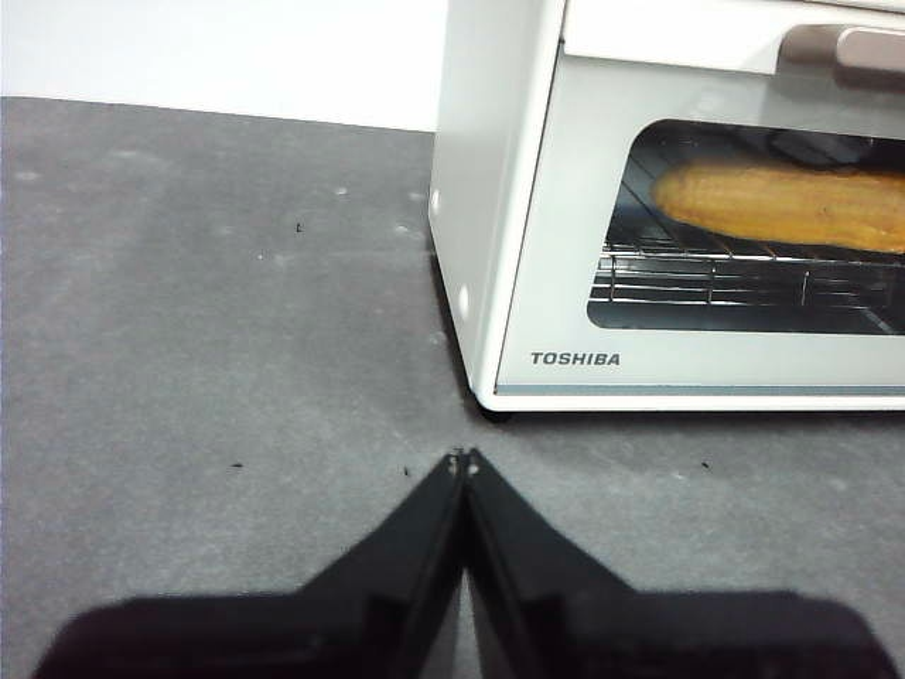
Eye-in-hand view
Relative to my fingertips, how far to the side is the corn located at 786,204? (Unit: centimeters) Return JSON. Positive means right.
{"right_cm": 12.6}
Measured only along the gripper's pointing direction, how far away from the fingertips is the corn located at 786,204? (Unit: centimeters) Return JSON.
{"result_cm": 15.2}
